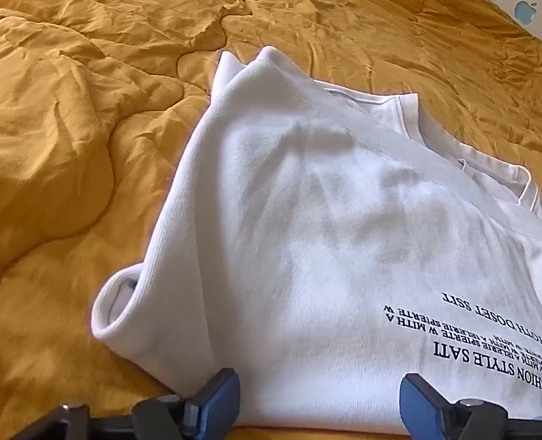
Prompt: Which is nearer in depth, the surface at (x=83, y=28) or the surface at (x=7, y=290)?
Response: the surface at (x=7, y=290)

Prompt: How far apart, point to point, are the surface at (x=7, y=290) and the surface at (x=68, y=185) (centimetres)?
Response: approx. 5.6 cm

Prompt: Which one is closer to the lens, the surface at (x=68, y=185) or the surface at (x=145, y=343), in this image?
Response: the surface at (x=145, y=343)

